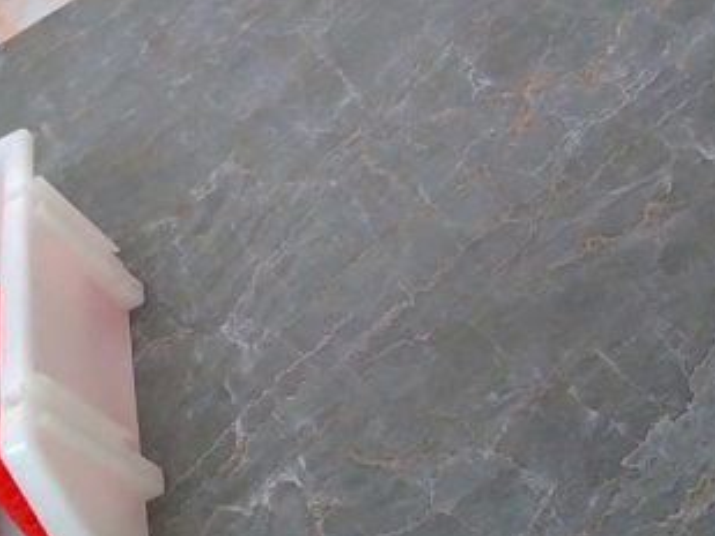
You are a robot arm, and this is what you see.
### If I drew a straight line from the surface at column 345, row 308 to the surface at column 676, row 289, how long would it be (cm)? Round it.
about 12 cm

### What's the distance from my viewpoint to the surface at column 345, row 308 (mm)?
about 339 mm

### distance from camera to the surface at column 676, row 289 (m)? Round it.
about 0.29 m

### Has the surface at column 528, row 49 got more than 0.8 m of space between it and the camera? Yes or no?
no

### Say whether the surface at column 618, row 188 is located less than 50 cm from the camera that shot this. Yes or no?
yes

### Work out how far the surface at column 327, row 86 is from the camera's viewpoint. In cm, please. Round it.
about 41 cm

